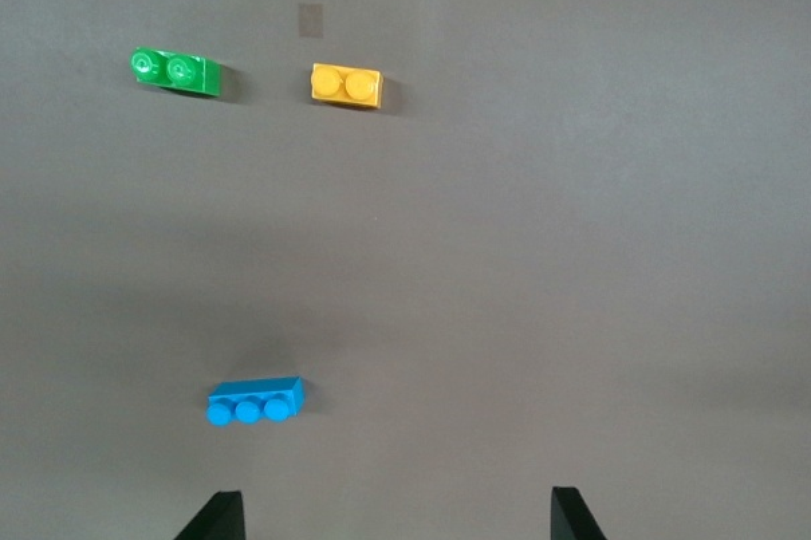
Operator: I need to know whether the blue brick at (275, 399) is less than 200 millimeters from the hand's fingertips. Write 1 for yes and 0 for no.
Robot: 0
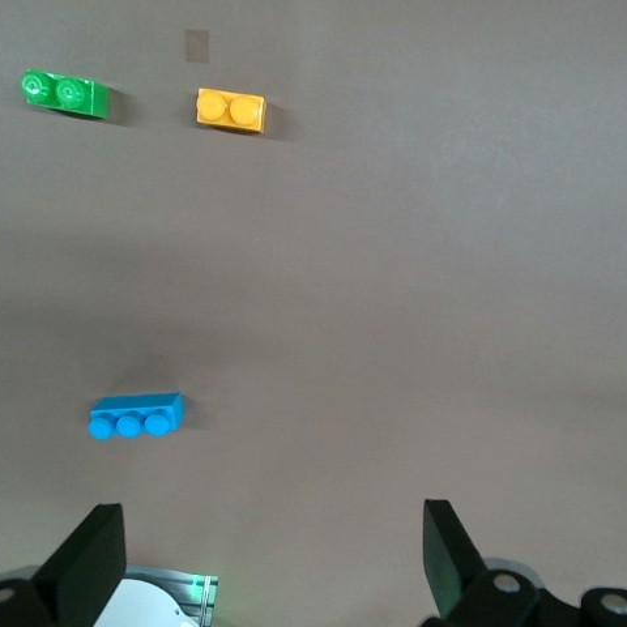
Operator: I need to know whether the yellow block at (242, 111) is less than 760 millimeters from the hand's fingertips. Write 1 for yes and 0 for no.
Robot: 1
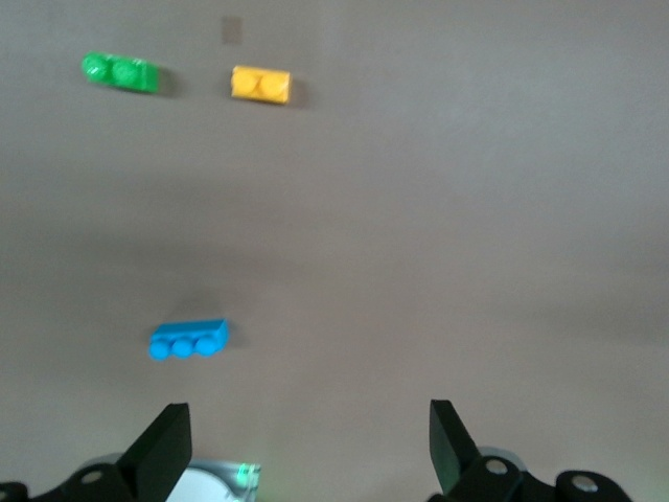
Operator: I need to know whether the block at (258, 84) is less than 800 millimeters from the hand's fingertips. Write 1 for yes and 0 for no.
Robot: 1
